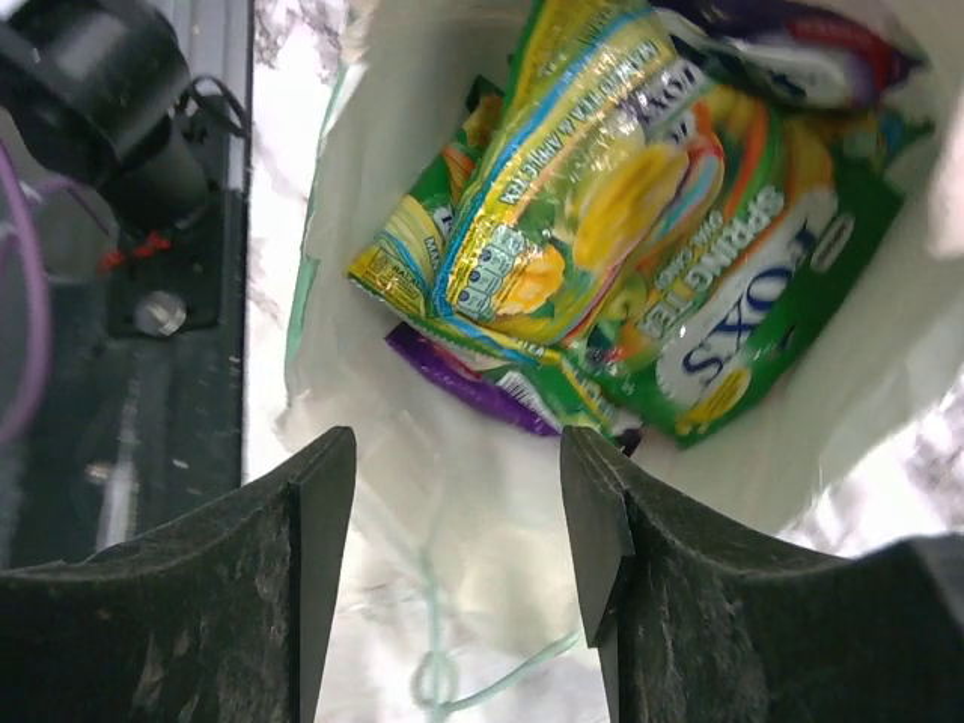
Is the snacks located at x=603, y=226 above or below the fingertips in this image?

Above.

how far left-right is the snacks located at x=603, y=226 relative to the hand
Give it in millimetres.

Right by 50 mm.

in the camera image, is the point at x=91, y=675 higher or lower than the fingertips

Lower.

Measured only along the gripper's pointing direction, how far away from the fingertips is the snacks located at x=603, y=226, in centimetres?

9.1 cm.

